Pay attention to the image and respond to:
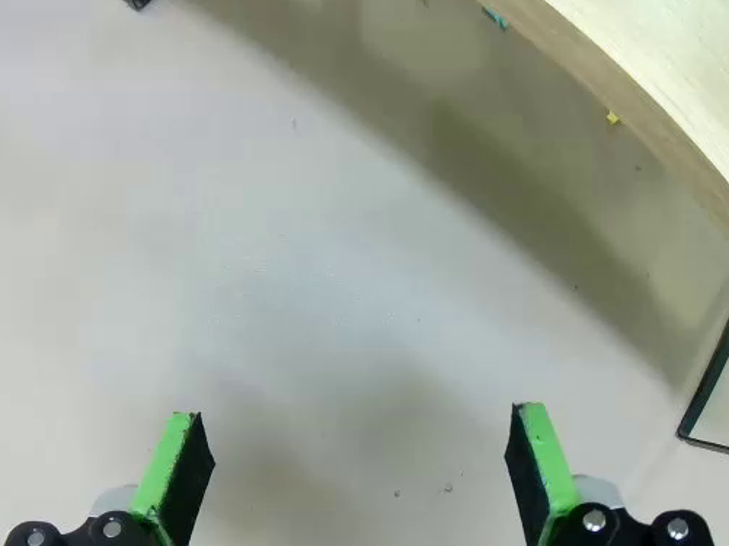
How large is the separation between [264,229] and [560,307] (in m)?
0.15

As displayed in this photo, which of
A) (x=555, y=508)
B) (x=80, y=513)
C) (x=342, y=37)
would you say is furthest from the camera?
(x=342, y=37)

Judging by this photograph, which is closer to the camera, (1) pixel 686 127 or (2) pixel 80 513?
(1) pixel 686 127

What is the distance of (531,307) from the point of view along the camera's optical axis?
0.26 metres

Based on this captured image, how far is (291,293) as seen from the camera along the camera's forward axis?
240mm

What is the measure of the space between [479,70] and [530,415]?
8.05 inches

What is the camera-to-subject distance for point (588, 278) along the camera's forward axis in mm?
264

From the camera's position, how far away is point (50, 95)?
231 mm

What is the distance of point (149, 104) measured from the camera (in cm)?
23.8

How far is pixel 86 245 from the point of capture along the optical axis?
0.747 ft

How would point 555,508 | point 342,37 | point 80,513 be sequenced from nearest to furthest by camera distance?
point 555,508
point 80,513
point 342,37

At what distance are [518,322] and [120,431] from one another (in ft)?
0.66

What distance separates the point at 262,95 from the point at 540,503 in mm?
219

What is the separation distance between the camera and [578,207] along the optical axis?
267 millimetres

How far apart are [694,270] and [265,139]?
0.845 ft

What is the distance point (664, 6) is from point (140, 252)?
0.23m

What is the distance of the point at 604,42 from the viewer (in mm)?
100

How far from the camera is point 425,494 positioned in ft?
0.79

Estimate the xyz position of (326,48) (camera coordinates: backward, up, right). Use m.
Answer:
(-0.254, 0.116, -0.018)

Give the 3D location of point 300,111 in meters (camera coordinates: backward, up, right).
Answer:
(-0.249, 0.080, -0.031)

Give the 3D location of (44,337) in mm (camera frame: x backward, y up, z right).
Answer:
(-220, -30, -154)

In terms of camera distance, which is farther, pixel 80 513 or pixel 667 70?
pixel 80 513

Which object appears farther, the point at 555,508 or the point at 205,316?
the point at 205,316
